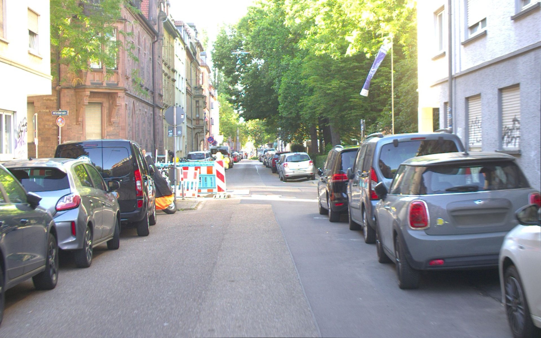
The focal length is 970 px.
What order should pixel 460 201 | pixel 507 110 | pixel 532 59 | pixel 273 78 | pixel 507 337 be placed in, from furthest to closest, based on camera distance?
pixel 273 78 → pixel 507 110 → pixel 532 59 → pixel 460 201 → pixel 507 337

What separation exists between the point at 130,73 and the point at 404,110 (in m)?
14.1

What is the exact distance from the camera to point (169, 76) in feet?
226

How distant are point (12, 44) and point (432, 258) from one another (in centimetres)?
1839

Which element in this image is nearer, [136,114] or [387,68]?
[136,114]

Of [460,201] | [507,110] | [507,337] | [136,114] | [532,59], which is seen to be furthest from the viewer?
[136,114]

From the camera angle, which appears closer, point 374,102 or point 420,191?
point 420,191

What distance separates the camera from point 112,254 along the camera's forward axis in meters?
14.6

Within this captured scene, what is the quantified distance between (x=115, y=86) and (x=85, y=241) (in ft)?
117

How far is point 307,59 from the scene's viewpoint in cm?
6426

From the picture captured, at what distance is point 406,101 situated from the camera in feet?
165

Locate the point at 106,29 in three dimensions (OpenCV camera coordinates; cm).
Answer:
(-706, -588, 4206)

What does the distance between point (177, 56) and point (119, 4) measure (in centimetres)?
3791

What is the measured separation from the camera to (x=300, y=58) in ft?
236

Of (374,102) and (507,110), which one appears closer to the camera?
(507,110)

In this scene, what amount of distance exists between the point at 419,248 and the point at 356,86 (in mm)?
47056

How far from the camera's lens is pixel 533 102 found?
1915cm

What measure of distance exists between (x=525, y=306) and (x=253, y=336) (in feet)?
7.12

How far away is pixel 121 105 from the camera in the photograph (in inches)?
1911

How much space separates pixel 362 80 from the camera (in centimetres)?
5678

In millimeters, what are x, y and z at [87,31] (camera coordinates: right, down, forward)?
(-7369, -5397, 39193)

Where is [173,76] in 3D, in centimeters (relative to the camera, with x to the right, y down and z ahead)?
(-729, -677, 7376)

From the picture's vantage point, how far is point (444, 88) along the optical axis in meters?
28.5
